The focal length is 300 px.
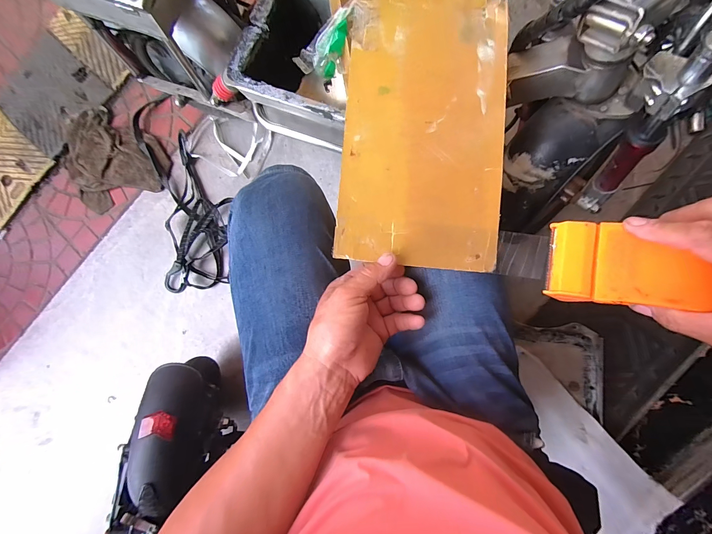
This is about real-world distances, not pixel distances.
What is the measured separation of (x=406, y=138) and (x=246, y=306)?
0.26 meters

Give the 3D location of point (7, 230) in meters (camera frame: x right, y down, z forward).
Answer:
(-0.964, -0.102, 0.838)

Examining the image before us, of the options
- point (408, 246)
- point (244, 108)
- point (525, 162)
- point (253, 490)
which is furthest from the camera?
point (244, 108)

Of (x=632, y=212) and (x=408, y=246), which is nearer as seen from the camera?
(x=408, y=246)

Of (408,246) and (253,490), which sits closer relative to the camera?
(253,490)

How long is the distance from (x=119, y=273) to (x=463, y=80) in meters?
0.88

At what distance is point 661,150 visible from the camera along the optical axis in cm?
71.0

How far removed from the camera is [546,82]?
38.7 cm

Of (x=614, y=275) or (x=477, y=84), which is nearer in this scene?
(x=614, y=275)

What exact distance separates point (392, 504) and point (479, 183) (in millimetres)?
314

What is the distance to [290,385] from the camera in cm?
28.0

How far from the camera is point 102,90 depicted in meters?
0.81

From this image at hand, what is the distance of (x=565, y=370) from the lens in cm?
66.2

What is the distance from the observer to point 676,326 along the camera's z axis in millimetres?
254

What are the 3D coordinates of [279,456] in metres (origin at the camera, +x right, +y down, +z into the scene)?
(-0.067, 0.166, 0.266)

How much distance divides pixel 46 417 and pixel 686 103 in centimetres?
142.2

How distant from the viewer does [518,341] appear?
687mm

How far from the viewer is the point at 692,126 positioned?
2.260 feet

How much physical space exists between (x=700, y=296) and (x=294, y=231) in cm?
36.3

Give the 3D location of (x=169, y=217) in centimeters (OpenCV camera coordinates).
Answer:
(-45.8, -12.2, 74.5)

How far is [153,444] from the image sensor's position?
0.48m

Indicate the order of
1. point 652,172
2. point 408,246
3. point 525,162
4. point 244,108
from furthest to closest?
point 652,172
point 244,108
point 525,162
point 408,246

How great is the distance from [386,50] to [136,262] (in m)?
0.77
